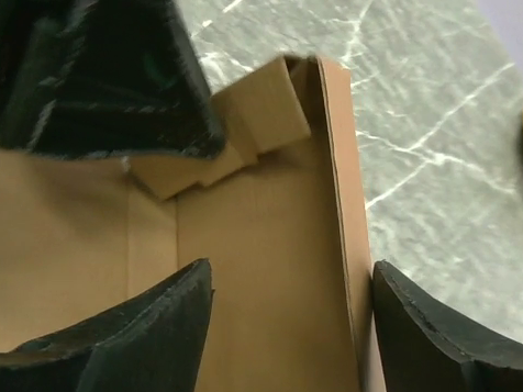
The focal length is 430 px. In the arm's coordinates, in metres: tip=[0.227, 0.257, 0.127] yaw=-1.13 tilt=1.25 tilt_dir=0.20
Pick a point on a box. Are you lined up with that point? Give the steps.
Box: at (54, 242)
Spot straight below the gripper: (171, 301)
Offset right in the image ~ -0.065 m
Offset up in the image ~ 0.019 m
Image right, in the arm's axes = (cos(yaw), sin(yaw)) = (cos(-1.13), sin(-1.13)) = (0.427, -0.904)
Image up, in the arm's axes = (-sin(yaw), cos(yaw)) = (0.904, 0.427)
Move = offset right * image right + offset up * image up = -0.065 * (0.427, -0.904) + 0.019 * (0.904, 0.427) = (-0.011, 0.067) m
New position = tip + move = (0.227, 0.257) + (-0.011, 0.067) = (0.216, 0.324) m
Length of the move = sqrt((-0.011)**2 + 0.067**2) = 0.068 m
Lined up (within 0.02 m)? 0.068 >= 0.02, so no
